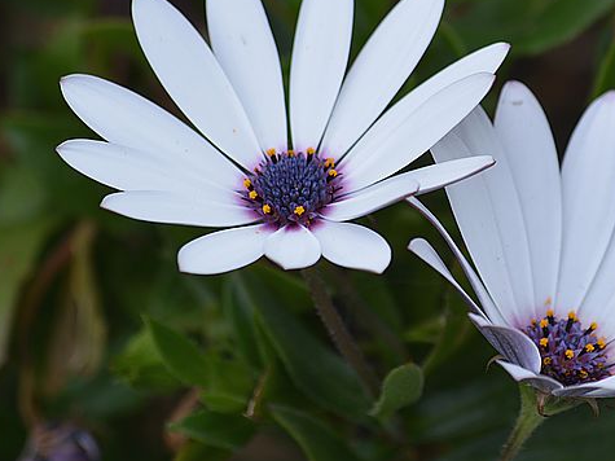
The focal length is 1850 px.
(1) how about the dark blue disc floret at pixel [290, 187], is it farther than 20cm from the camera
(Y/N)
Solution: Y
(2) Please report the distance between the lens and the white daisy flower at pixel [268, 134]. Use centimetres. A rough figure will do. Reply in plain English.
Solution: The camera sees the white daisy flower at pixel [268, 134] at a depth of 26cm.
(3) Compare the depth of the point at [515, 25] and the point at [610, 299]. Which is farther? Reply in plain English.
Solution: Seen from the camera, of the point at [515, 25] and the point at [610, 299] the further one is the point at [515, 25].
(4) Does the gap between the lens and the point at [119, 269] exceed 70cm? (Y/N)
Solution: N
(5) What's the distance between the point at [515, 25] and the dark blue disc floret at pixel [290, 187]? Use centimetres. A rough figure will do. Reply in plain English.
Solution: The point at [515, 25] and the dark blue disc floret at pixel [290, 187] sit about 8cm from each other.
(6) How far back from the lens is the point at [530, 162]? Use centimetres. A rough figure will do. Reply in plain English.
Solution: Relative to the camera, the point at [530, 162] sits at a depth of 26cm.
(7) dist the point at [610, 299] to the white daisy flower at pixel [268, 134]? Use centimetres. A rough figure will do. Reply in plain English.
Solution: The estimated distance from the white daisy flower at pixel [268, 134] to the point at [610, 299] is 5cm.
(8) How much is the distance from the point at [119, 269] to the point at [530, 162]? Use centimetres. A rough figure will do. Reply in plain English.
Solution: In the real scene, the point at [119, 269] and the point at [530, 162] are separated by 10cm, point to point.
